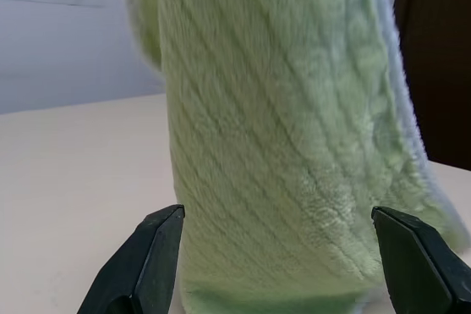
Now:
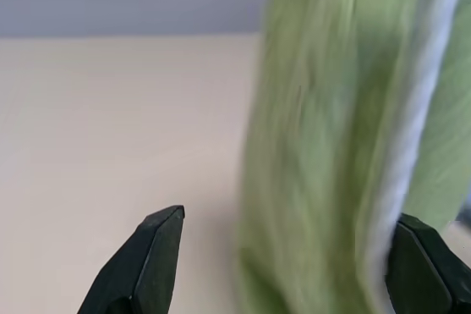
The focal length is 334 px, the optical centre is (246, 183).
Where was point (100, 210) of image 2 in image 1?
[25, 275]
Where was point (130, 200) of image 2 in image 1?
[57, 259]
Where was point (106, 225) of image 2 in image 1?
[34, 288]
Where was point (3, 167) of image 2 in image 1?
out of view
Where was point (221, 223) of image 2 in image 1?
hidden
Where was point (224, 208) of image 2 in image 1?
hidden
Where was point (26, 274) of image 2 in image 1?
out of view
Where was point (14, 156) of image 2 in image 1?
out of view
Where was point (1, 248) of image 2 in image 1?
out of view
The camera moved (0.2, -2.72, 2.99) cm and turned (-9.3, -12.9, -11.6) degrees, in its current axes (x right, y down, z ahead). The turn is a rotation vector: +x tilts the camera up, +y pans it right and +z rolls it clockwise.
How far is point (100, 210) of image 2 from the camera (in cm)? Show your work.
Same point in image 1: (25, 275)
Lens distortion: small
Corrected for the turn = (25, 275) rotated by (9.3, 12.9, 11.6) degrees = (117, 179)
Disparity in y = 179 - 210 = -31 px
Pixels from centre = 179 - 183 = -4 px
Depth = (focal length * move down - pixels from centre * move ahead) / disparity = (334 * (-2.72) - (-4) * 2.99) / (-31) = (-908.48 - (-11.96)) / (-31) = -896.52 / (-31) = 28.9 cm
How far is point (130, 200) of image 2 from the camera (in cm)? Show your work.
Same point in image 1: (57, 259)
Lens distortion: small
Corrected for the turn = (57, 259) rotated by (9.3, 12.9, 11.6) degrees = (143, 171)
Disparity in y = 171 - 200 = -29 px
Pixels from centre = 171 - 183 = -12 px
Depth = (focal length * move down - pixels from centre * move ahead) / disparity = (334 * (-2.72) - (-12) * 2.99) / (-29) = (-908.48 - (-35.88)) / (-29) = -872.6 / (-29) = 30.1 cm
